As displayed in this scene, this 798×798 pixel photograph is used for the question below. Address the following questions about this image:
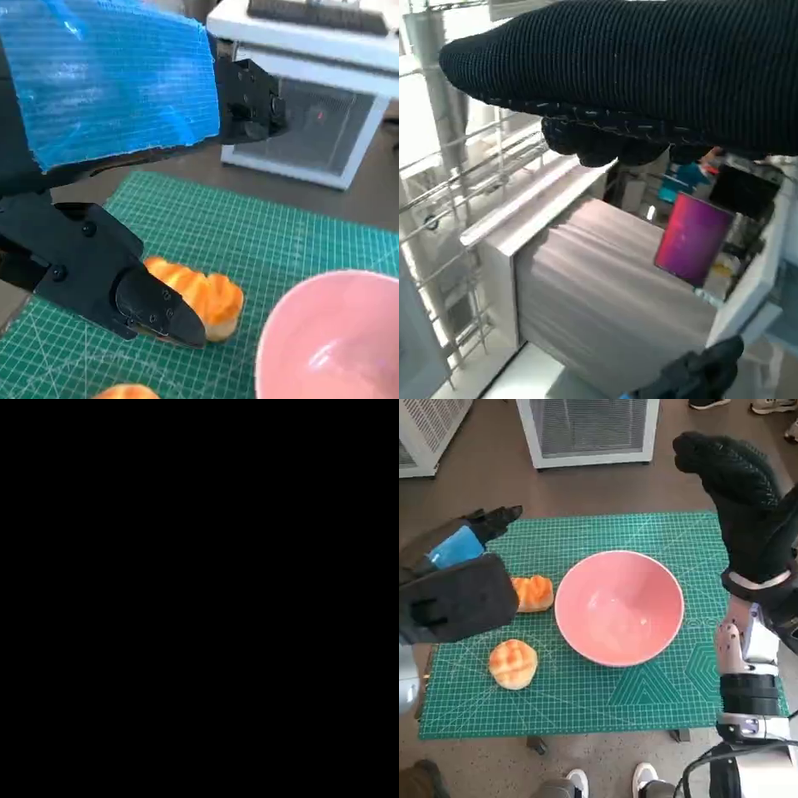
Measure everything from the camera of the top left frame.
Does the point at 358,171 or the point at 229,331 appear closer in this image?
the point at 229,331

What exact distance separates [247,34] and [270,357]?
0.941m

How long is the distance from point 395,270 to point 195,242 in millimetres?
255

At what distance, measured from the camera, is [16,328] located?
12.92 inches

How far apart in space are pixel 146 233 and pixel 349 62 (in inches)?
34.02

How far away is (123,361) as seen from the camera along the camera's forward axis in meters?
0.311

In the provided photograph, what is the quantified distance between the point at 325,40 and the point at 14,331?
3.204ft

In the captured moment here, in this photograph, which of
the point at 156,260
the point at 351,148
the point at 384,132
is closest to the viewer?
the point at 156,260

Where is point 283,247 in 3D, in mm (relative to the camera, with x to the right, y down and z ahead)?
(106, 61, 420)

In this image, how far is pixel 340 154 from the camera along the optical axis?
1.520m

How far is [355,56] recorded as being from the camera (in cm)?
91.1

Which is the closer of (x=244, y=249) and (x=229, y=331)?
(x=229, y=331)

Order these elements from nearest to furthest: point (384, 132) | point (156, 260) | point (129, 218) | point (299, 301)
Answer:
point (299, 301) → point (156, 260) → point (129, 218) → point (384, 132)

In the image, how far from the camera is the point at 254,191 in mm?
1586

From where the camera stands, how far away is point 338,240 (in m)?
0.434

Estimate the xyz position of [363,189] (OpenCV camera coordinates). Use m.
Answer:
(0.832, -0.050, 1.644)

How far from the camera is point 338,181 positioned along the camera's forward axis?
1590 mm

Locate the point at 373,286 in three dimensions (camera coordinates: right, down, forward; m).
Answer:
(0.151, 0.076, 0.280)

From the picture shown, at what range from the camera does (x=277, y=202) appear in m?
1.537

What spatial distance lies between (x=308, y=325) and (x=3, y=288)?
114.0cm

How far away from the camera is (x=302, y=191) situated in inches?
63.26

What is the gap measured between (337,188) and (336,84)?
75.3cm

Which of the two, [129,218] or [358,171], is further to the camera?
[358,171]
